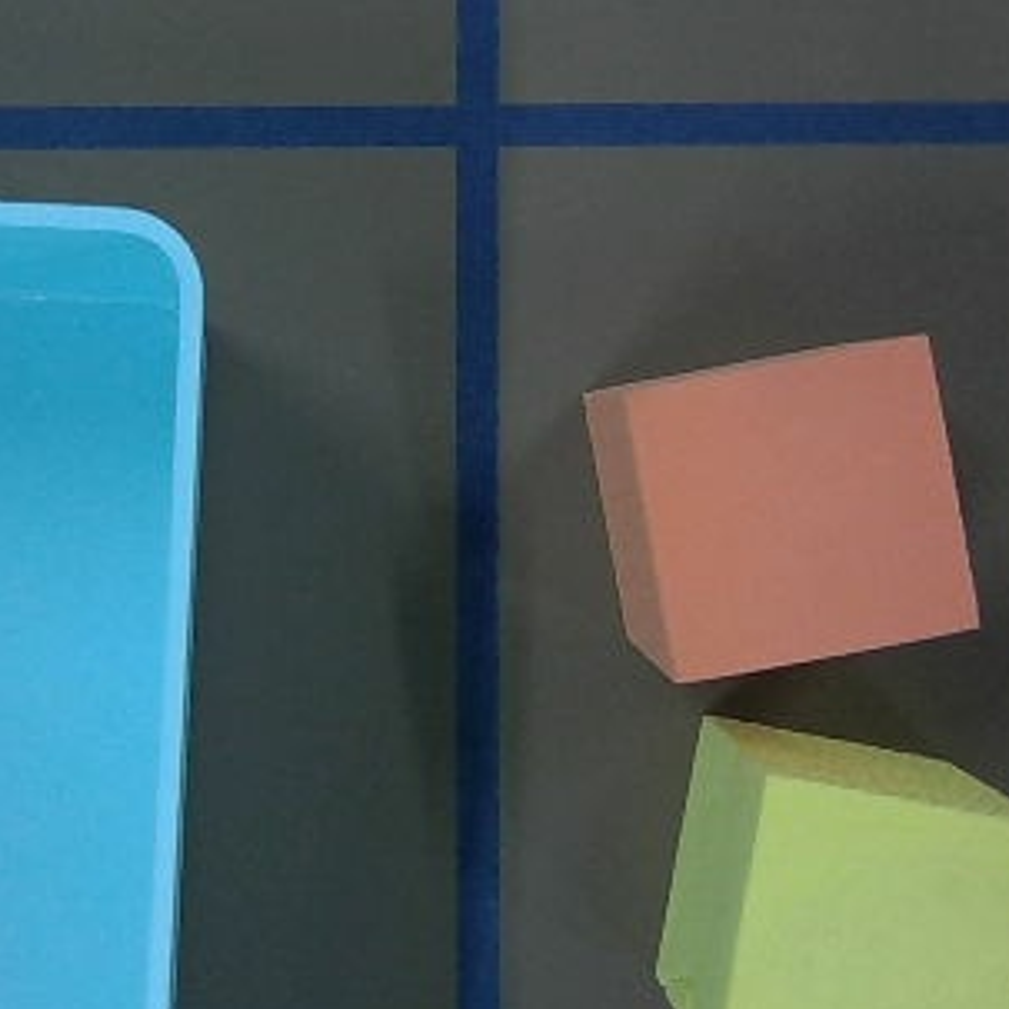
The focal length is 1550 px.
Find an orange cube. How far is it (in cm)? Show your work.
Pixel: (784, 501)
Endpoints: (756, 362), (810, 661)
Apparent size = sqrt((810 - 756)**2 + (661 - 362)**2) = 304 px
Actual size ~ 6.2 cm
Depth = focal length * actual size / apparent size = 1550 * 6.2 / 304 = 31.6 cm
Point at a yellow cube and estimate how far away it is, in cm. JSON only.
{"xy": [847, 924], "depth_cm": 31.4}
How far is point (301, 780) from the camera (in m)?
0.38
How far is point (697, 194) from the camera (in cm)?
37.2
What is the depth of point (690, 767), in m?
0.37
